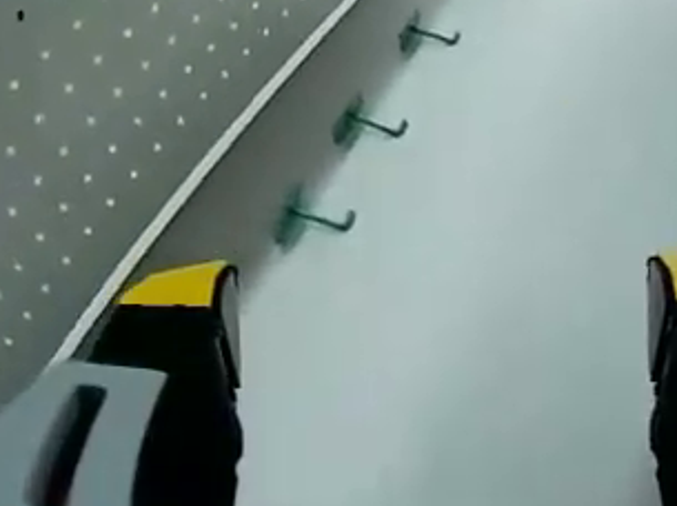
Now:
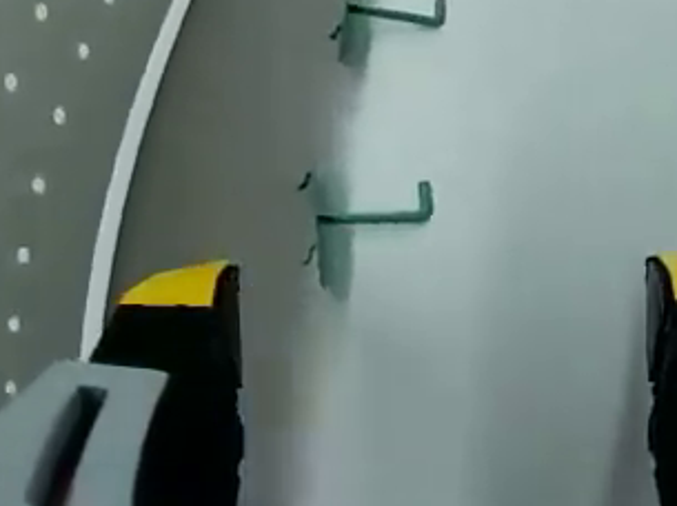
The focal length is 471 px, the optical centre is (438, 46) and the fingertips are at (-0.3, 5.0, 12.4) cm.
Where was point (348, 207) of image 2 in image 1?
[308, 210]
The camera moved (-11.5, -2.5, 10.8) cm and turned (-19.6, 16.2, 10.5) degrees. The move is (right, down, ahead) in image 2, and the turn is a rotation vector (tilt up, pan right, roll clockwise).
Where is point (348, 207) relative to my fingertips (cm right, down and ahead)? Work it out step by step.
In image 1: (308, 210)
Lens distortion: significant, but it mostly cancels in the depth
With the camera's turn undone = (308, 210) rotated by (19.6, -16.2, -10.5) degrees = (184, 86)
Parallax in x = 184 - 348 = -164 px
Pixels from centre = 184 - 438 = -254 px
Depth = (focal length * move right - pixels from centre * move ahead) / parallax = (471 * (-11.5) - (-254) * 10.8) / (-164) = (-5416.5 - (-2743.2)) / (-164) = -2673.3 / (-164) = 16.3 cm
Right of the camera ~ -3.3 cm
Down from the camera ~ 5.9 cm
Offset = (right, down, depth) - fingertips = (-3.3, 5.9, 16.3) - (-0.3, 5.0, 12.4) = (-3.0, 0.9, 3.9) cm
Between the fingers? no
